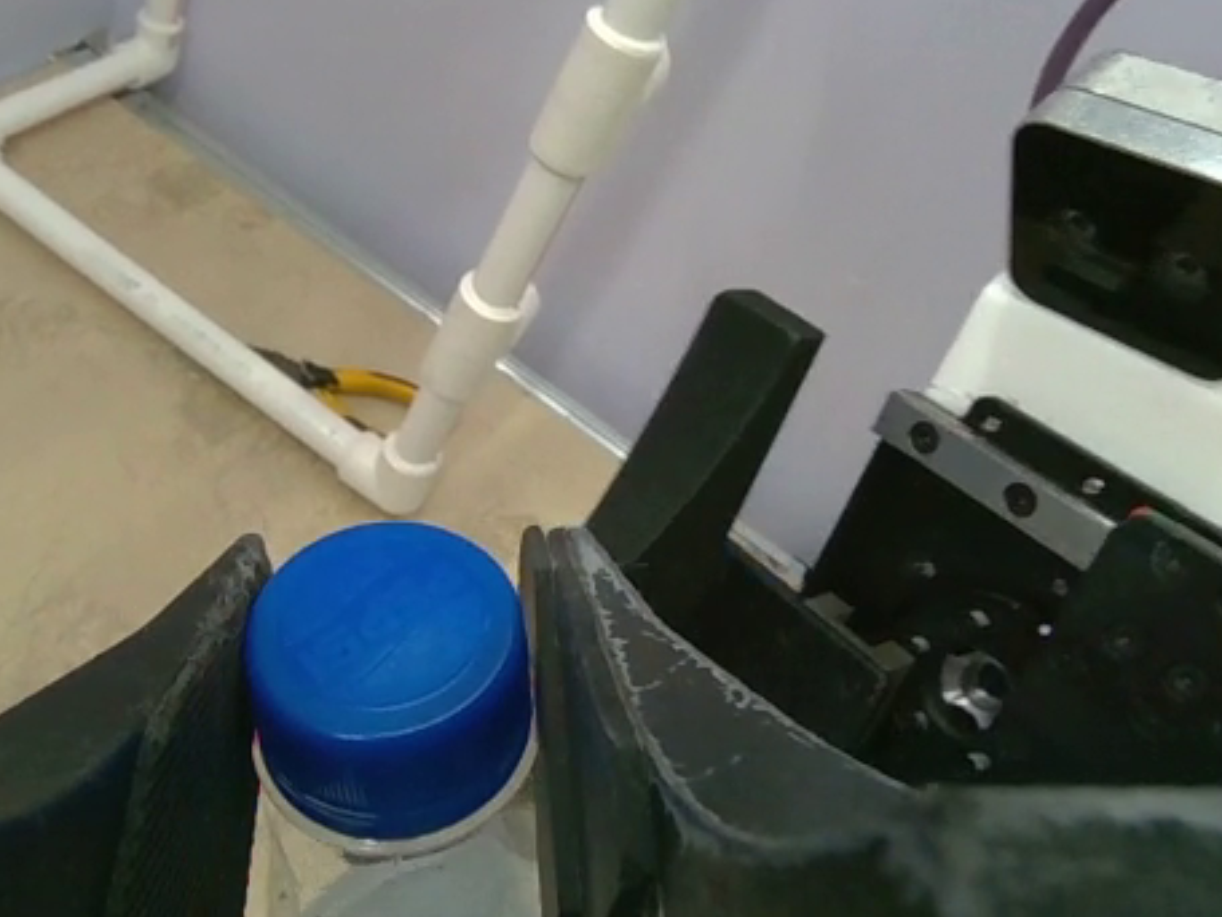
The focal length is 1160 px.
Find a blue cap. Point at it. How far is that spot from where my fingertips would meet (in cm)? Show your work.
Where the fingertips would meet: pixel (422, 548), depth ≈ 14.8 cm
Blue cap: pixel (384, 628), depth ≈ 11.8 cm
Ahead = object depth − fingertip depth = 11.8 − 14.8 = -3.0 cm
Right of the fingertips ≈ -0.2 cm
Down from the fingertips ≈ 0.3 cm
Straight-line distance = √(ahead² + right² + down²) = √((-3.0)² + (-0.2)² + 0.3²) = 3.0 cm
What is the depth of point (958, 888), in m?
0.038
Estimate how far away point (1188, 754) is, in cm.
17.3
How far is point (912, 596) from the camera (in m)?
0.208
